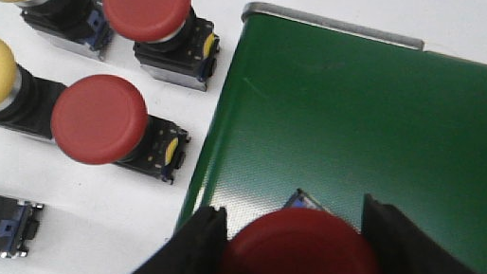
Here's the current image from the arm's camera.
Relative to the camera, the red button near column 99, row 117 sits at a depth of 0.187 m.
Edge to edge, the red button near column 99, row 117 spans 0.038 m.
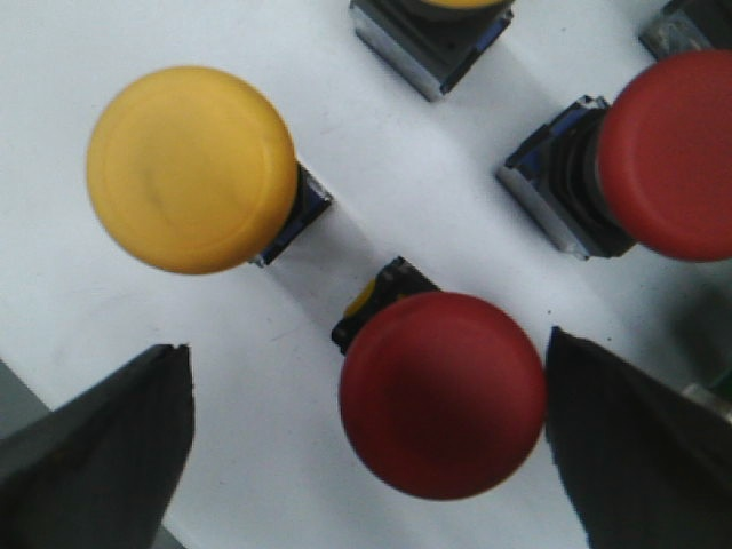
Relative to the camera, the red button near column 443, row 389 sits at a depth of 0.101 m.
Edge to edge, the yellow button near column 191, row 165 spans 0.038 m.
